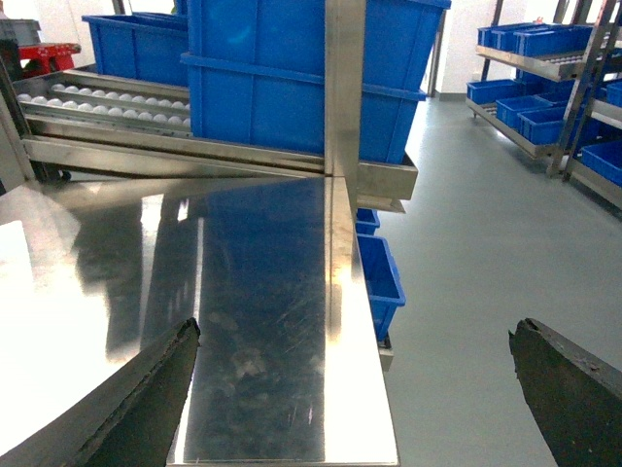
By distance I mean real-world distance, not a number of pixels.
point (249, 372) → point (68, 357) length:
17 centimeters
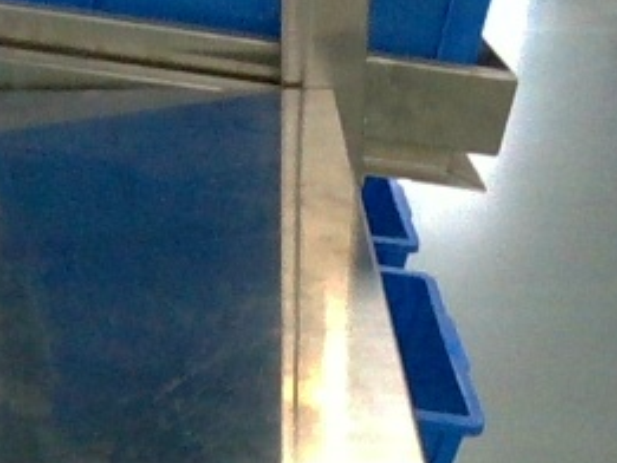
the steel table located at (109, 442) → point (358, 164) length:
45 centimeters
